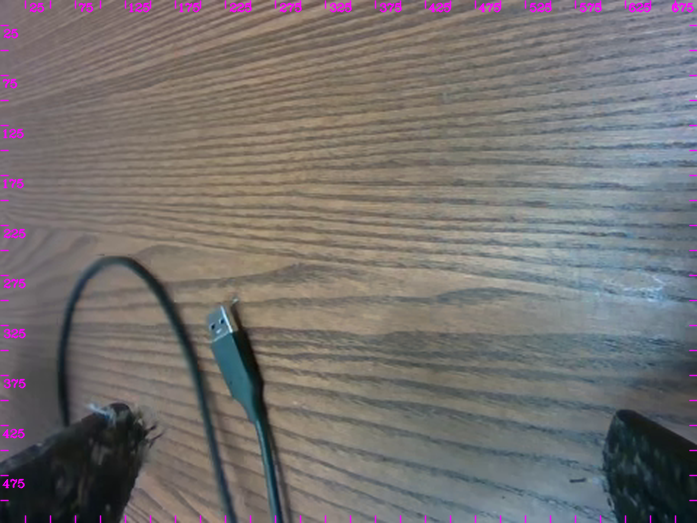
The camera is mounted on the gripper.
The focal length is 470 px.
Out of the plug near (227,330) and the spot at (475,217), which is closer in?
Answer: The spot at (475,217) is closer.
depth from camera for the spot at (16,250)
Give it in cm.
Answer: The depth is 36.6 centimetres.
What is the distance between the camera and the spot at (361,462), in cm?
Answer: I'd say 16.7 centimetres.
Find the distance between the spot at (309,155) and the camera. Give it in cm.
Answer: About 18.1 centimetres from the camera.
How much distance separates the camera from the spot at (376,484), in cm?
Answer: The camera is 16.3 centimetres from the spot at (376,484).
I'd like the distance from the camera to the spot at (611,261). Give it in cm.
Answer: 11.7 centimetres.
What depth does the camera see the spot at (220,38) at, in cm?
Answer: 21.5 centimetres or so.
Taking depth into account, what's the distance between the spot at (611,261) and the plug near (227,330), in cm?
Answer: approx 15.1 centimetres
